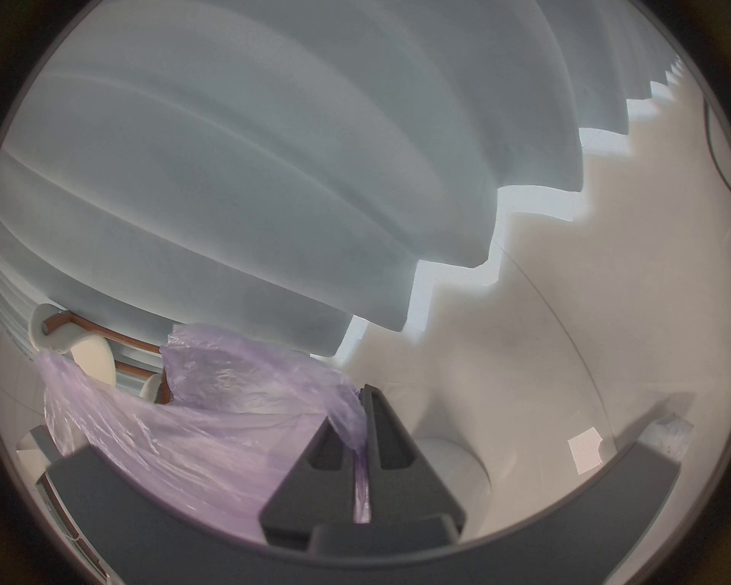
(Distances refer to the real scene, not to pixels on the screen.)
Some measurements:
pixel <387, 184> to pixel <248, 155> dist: 15.3 centimetres
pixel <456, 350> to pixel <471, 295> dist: 9.4 centimetres
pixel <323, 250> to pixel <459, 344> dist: 25.0 centimetres
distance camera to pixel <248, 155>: 16.5 centimetres
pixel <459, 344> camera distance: 29.4 centimetres
